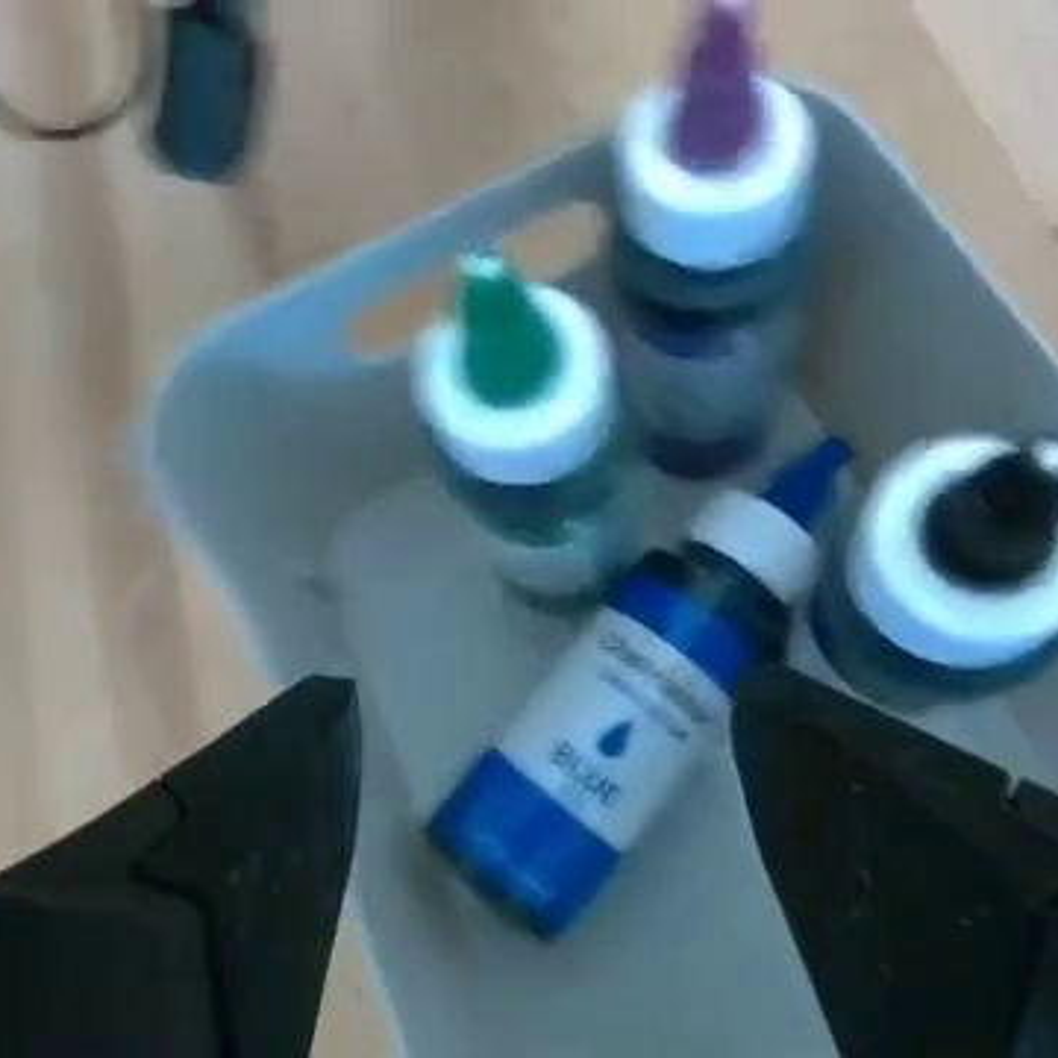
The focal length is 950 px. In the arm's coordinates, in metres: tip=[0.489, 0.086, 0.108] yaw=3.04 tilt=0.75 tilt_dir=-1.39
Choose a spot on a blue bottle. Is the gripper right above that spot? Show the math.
Blue bottle: pixel (627, 730)
Spot straight below the gripper: (613, 764)
Error right in the image: about 0.003 m
Error up in the image: about 0.006 m
Image right, in the arm's axes = (cos(yaw), sin(yaw)) = (cos(3.04), sin(3.04)) = (-0.995, 0.101)
Image up, in the arm's axes = (-sin(yaw), cos(yaw)) = (-0.101, -0.995)
Move = error right * image right + error up * image up = 0.003 * (-0.995, 0.101) + 0.006 * (-0.101, -0.995) = (-0.004, -0.006) m
Goal = tip + move = (0.489, 0.086) + (-0.004, -0.006) = (0.485, 0.080) m
Length of the move = sqrt((-0.004)^2 + (-0.006)^2) = 0.007 m
Lined up (within 0.02 m)? 0.007 < 0.02, so yes
